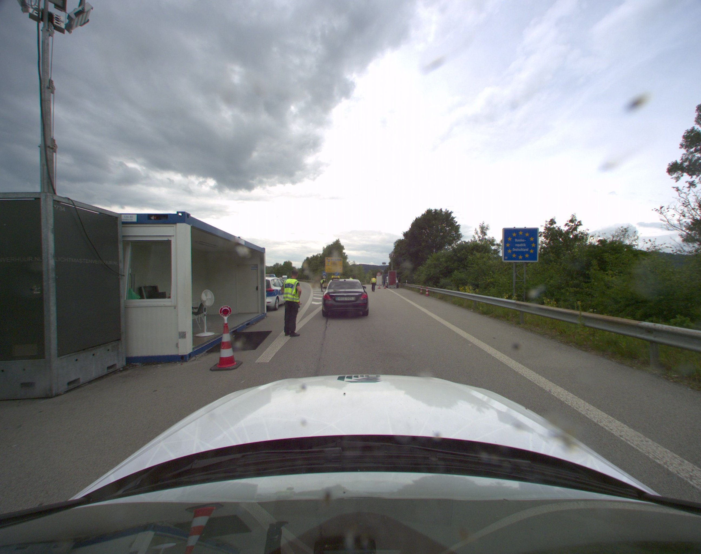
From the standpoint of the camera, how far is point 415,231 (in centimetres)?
3981

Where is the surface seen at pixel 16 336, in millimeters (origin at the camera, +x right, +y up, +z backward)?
(-4523, -800, -3499)

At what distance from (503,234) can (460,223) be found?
32.4 meters

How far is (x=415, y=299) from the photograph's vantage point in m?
18.6

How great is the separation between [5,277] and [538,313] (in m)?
10.6

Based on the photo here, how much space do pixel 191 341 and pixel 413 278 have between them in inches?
1563

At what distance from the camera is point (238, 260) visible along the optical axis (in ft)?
35.4

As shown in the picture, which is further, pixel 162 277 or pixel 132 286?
pixel 162 277

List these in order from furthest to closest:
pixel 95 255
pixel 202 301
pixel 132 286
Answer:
pixel 202 301
pixel 132 286
pixel 95 255

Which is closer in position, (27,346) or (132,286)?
(27,346)

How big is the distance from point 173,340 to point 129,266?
1626 mm

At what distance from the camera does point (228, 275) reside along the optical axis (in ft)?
35.3

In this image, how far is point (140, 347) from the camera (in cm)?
490

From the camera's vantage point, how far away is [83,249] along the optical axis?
398 centimetres

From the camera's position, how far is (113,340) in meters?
4.56

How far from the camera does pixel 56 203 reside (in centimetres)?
360

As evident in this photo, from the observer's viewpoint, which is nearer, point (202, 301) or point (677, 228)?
point (202, 301)

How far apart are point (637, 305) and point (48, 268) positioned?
12.4 m

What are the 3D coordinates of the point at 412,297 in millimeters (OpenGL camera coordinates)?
(4367, -1682, -20171)

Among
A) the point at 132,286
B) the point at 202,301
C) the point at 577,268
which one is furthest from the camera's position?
the point at 577,268

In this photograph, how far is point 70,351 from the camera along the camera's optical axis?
371 cm

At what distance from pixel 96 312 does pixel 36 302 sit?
69cm

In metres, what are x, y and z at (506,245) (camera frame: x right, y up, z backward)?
(6.73, 1.30, -11.67)
